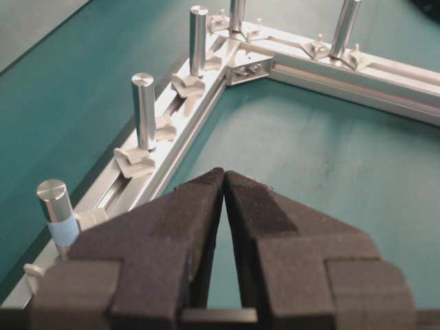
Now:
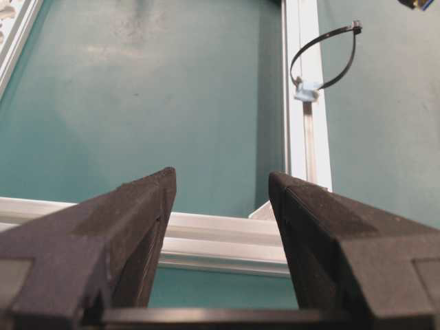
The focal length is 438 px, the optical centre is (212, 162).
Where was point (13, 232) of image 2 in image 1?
on the gripper
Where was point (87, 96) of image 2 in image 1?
hidden
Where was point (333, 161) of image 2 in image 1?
out of view
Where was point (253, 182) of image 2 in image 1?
out of view
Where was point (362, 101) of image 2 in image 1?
out of view
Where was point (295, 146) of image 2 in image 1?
out of view
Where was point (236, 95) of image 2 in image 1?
out of view
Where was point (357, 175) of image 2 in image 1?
out of view
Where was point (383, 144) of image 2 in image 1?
out of view
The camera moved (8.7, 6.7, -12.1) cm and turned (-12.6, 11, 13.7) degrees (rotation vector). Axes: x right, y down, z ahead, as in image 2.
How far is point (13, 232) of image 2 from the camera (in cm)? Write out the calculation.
In image 1: it moves with the camera, so can't triangulate
Depth: about 10.1 cm
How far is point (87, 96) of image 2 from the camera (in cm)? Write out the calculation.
In image 1: hidden, so can't triangulate
Depth: about 38.1 cm
